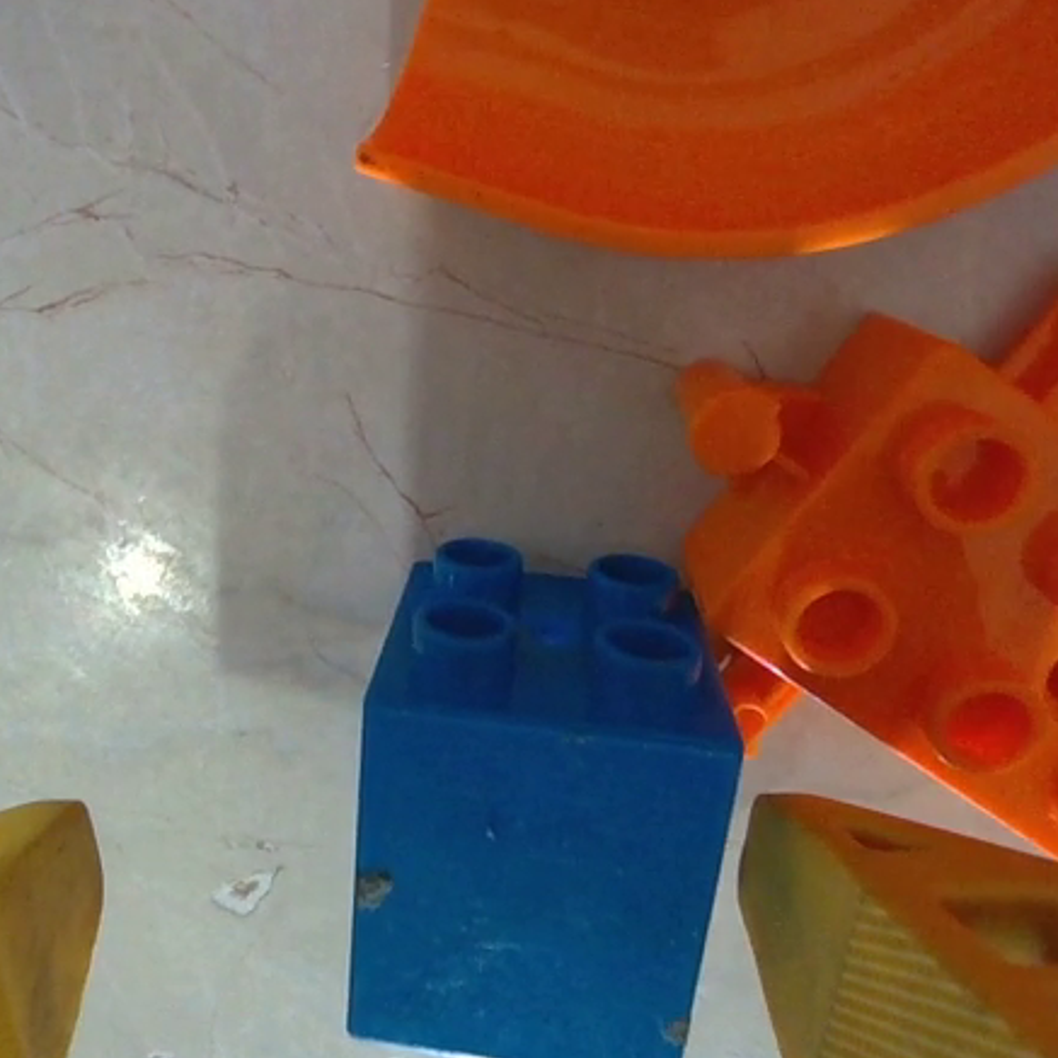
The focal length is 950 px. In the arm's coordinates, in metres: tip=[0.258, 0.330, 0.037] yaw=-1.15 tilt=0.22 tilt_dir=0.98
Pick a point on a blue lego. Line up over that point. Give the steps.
Blue lego: pixel (541, 838)
Where the gripper would land: (417, 850)
Gap right in the picture: about 0.012 m
Gap up in the picture: about 0.008 m
Picture right, in the arm's axes = (cos(yaw), sin(yaw)) = (cos(-1.15), sin(-1.15)) = (0.408, -0.913)
Picture up, in the arm's axes = (-sin(yaw), cos(yaw)) = (0.913, 0.408)
Move = gap right * picture right + gap up * picture up = 0.012 * (0.408, -0.913) + 0.008 * (0.913, 0.408) = (0.012, -0.008) m
Goal = tip + move = (0.258, 0.330) + (0.012, -0.008) = (0.270, 0.322) m
Length of the move = sqrt(0.012^2 + (-0.008)^2) = 0.014 m
Already lined up (within 0.02 m)? 0.014 < 0.02, so yes
